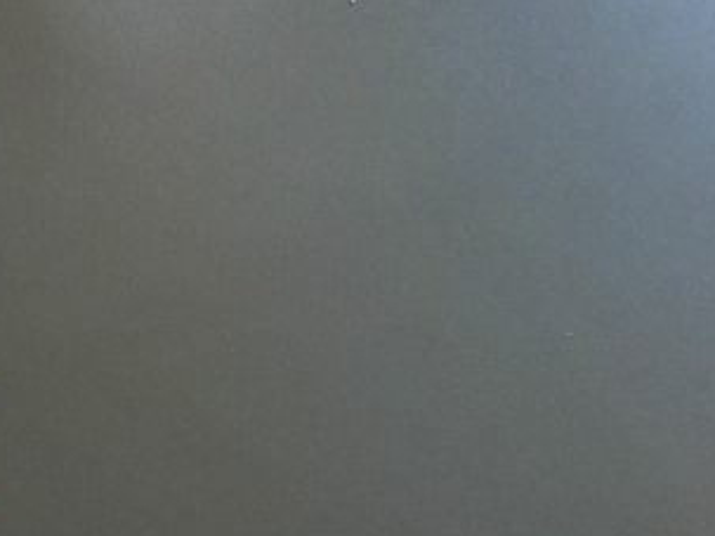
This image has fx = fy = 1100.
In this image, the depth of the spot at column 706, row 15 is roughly forty-one centimetres.
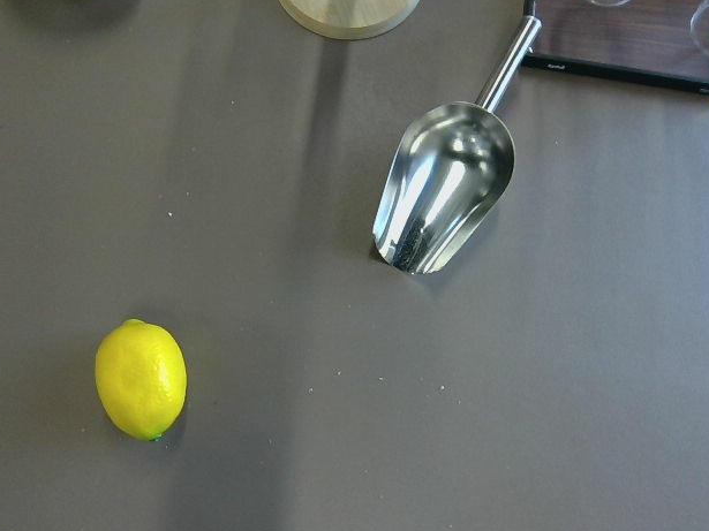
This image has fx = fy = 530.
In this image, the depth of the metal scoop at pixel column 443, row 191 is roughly forty-five centimetres.
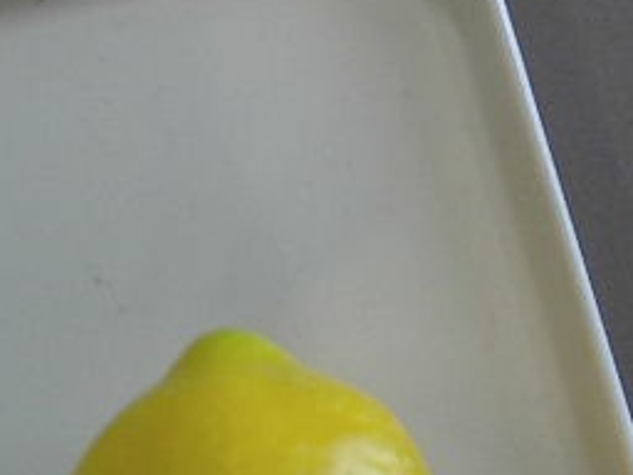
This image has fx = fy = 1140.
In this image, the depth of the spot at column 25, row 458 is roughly twenty-one centimetres.
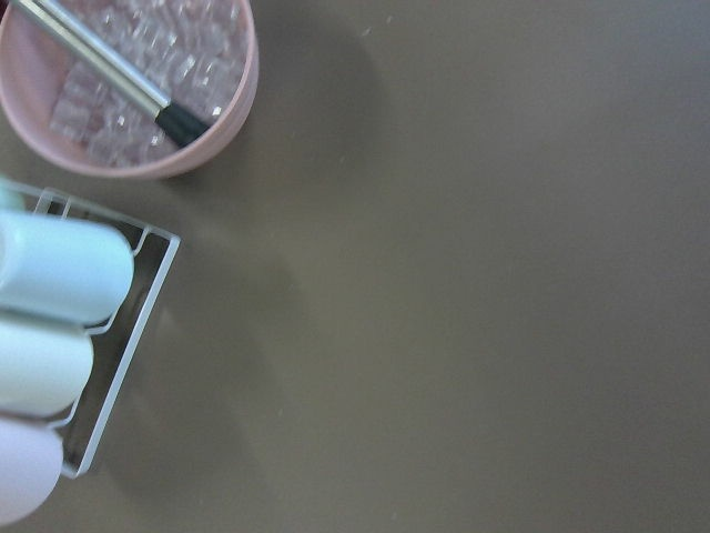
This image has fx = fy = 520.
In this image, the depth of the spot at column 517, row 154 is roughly forty centimetres.
